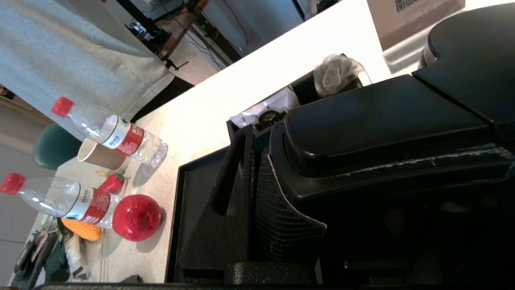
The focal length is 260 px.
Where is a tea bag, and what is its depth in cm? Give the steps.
Pixel: (336, 74)
Edge pixels: (313, 80), (362, 66)
Apparent size = sqrt((362 - 313)^2 + (80 - 66)^2) = 51 px
True size: about 5.2 cm
Depth = focal length * true size / apparent size = 260 * 5.2 / 51 = 26.5 cm
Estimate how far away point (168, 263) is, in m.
0.398
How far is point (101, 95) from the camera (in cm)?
70.8
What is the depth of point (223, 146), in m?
0.465
